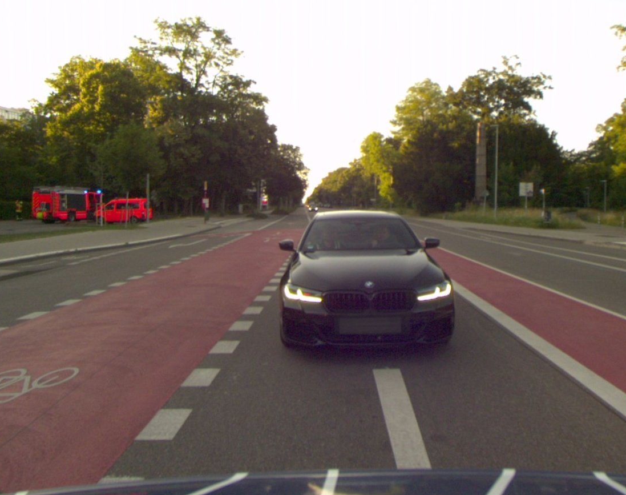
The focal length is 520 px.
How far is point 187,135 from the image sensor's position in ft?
167

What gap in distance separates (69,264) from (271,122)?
4358 cm

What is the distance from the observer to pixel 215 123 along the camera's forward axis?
173ft

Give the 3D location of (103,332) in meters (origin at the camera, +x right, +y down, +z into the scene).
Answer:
(-2.83, 1.13, 7.29)

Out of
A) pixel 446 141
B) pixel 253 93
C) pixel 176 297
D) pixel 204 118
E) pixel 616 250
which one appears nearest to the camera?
pixel 176 297

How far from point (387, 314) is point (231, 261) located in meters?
10.8

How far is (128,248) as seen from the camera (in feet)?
70.9

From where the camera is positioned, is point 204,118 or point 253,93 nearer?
point 204,118

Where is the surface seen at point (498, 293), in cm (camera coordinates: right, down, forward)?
(347, 85, 962)

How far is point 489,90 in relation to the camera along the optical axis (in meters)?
63.5

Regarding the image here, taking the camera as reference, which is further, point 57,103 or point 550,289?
point 57,103

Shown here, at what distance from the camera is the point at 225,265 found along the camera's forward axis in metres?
14.4

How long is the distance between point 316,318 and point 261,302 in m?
4.08

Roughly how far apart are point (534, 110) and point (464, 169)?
15.6 metres

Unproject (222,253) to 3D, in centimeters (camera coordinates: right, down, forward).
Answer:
(-309, 16, 1825)

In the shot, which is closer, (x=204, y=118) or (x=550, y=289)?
(x=550, y=289)

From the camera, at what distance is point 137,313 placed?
27.7ft

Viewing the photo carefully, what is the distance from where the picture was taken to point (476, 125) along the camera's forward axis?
66.2 m

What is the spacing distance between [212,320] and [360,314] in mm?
3467

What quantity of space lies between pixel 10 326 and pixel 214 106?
48.5 metres

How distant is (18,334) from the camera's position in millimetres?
7339

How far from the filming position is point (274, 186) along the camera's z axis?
258ft

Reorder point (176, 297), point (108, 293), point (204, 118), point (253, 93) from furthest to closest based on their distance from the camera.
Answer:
point (253, 93) → point (204, 118) → point (108, 293) → point (176, 297)
